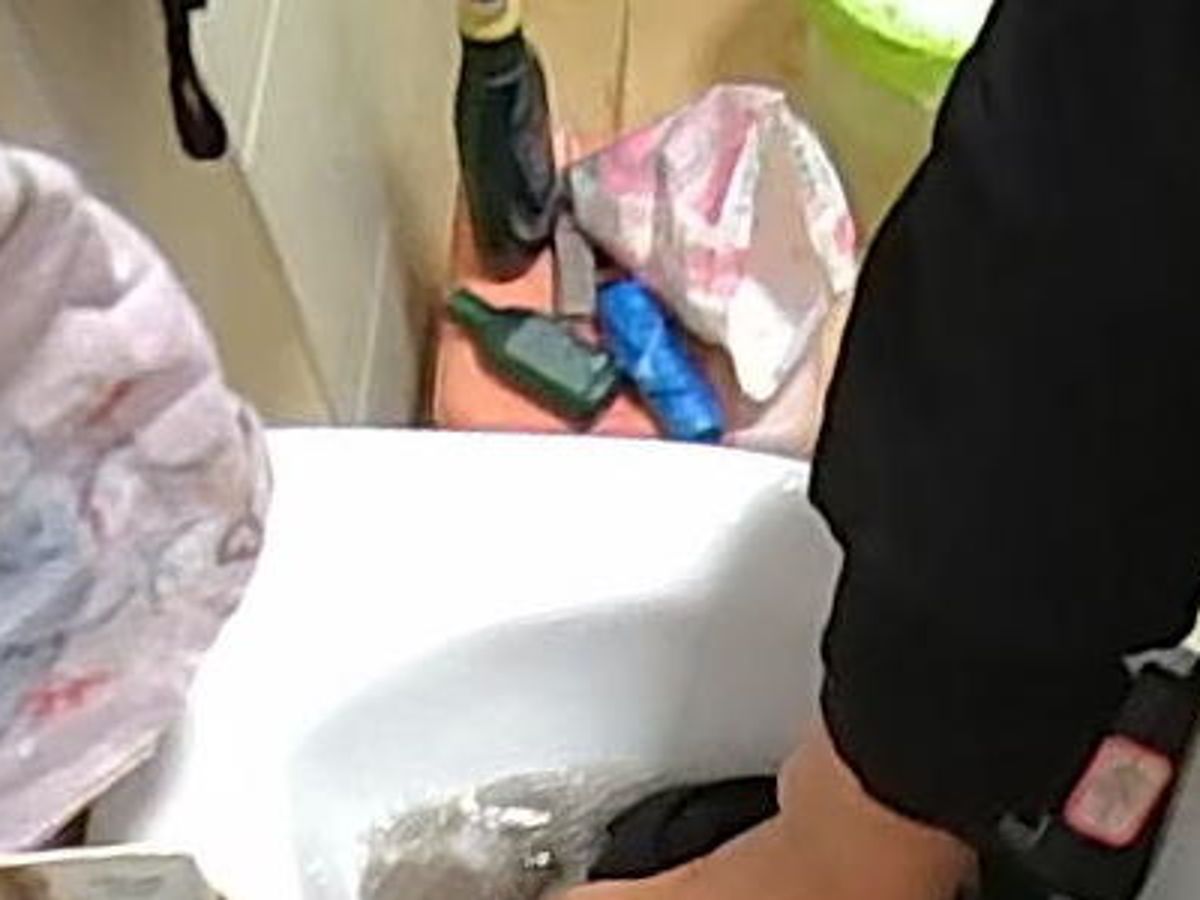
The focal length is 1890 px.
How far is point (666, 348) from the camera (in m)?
1.153
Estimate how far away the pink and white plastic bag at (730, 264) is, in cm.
113.1
